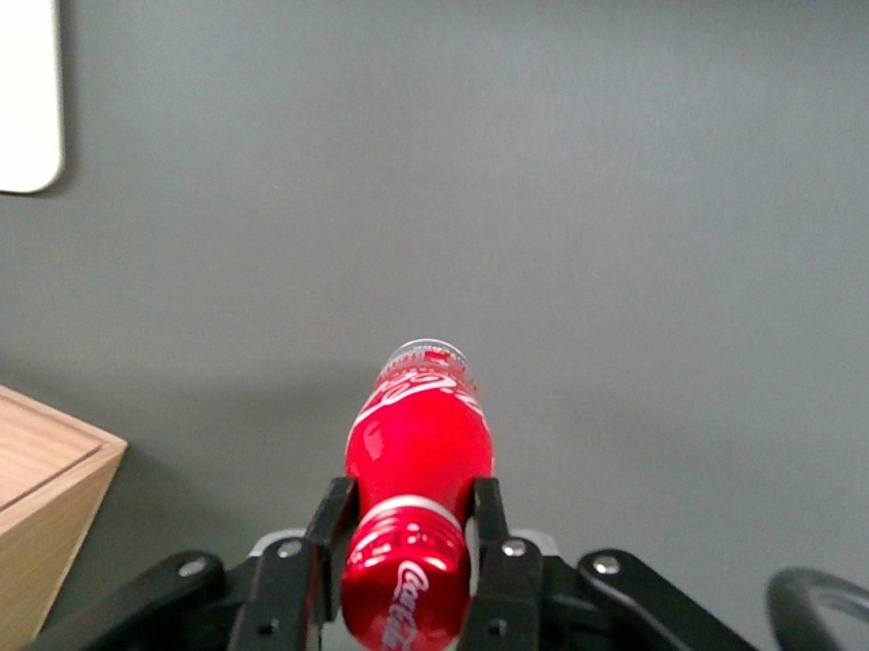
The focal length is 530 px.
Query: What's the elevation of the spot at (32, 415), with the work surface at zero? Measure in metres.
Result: 0.023
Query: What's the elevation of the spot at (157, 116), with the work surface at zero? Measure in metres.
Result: 0.000
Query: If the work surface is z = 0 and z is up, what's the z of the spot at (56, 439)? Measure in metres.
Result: 0.039
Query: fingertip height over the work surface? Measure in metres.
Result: 0.346
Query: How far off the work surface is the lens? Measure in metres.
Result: 0.490
